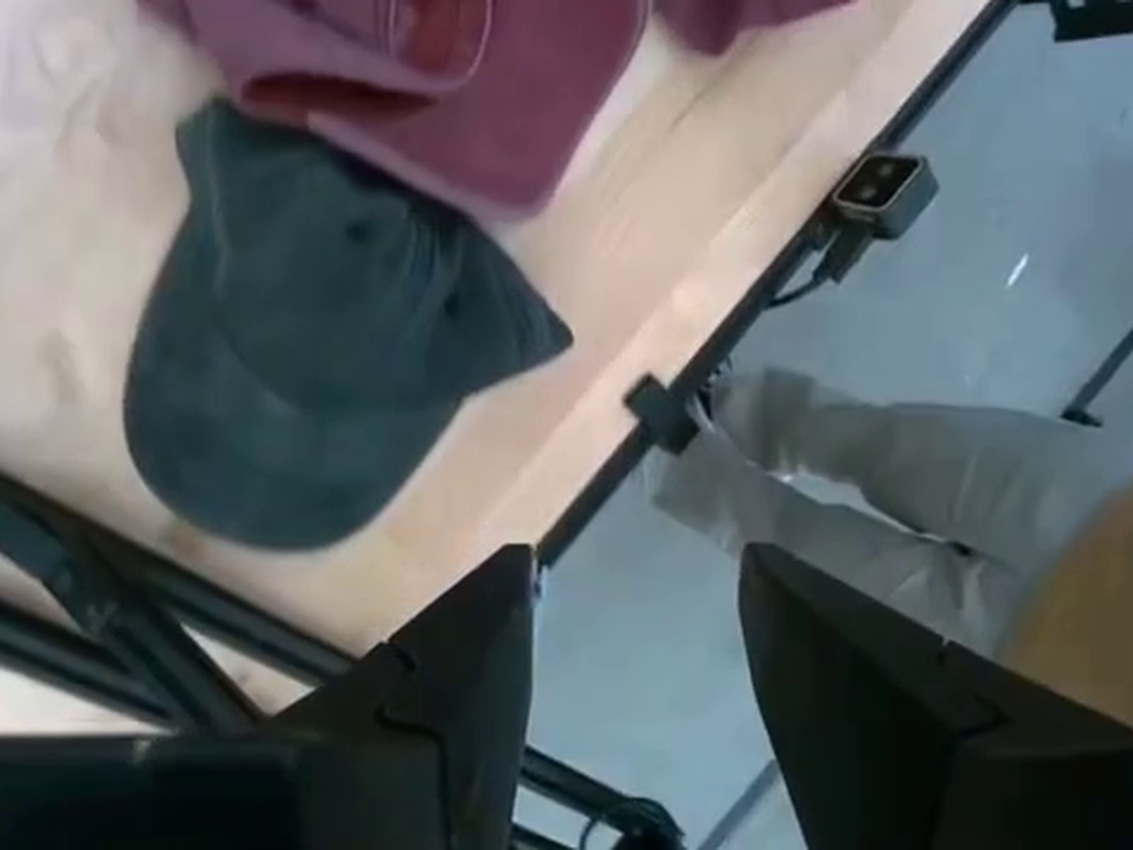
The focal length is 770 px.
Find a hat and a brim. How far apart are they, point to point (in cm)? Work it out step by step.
Hat: pixel (343, 309), depth ≈ 32.5 cm
Brim: pixel (279, 473), depth ≈ 34.9 cm
Gap in the image plane ≈ 7.9 cm
Depth gap = 34.9 - 32.5 = 2.4 cm
Total distance = √(gap in the image plane² + depth gap²) = √(7.9² + 2.4²) = 8.3 cm
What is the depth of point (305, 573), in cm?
41.3
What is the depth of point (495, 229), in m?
0.402
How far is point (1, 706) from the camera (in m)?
0.344
